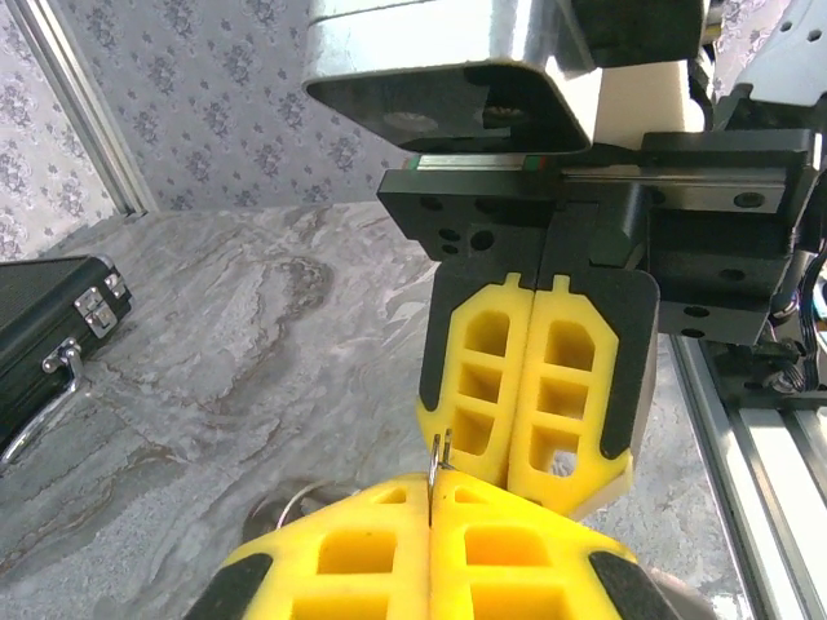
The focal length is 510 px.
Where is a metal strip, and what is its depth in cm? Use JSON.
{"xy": [53, 45], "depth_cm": 66.1}
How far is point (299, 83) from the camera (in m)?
0.65
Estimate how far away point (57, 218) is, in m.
0.69
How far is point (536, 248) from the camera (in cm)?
12.0
